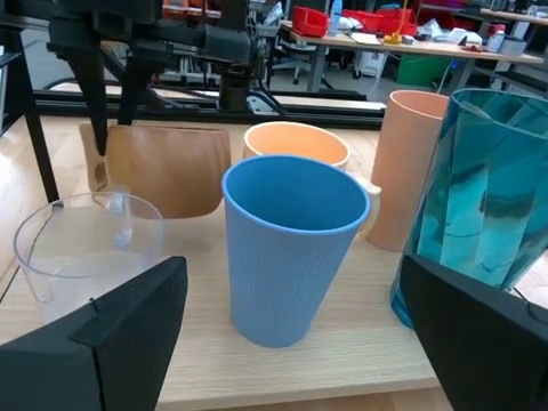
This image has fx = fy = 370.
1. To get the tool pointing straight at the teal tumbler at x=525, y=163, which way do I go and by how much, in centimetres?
right by 11.7, then up by 1.4
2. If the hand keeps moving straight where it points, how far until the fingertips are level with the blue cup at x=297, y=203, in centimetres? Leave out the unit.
13.8
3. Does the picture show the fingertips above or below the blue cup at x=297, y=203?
below
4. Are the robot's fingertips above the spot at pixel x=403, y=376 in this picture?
yes
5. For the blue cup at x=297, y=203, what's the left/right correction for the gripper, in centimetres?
right by 1.6
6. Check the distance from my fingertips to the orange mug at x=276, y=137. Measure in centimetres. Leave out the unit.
23.6
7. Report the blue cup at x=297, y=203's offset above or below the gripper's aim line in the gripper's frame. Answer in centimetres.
down by 3.0
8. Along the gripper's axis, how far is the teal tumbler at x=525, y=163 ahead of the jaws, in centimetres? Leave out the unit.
7.5
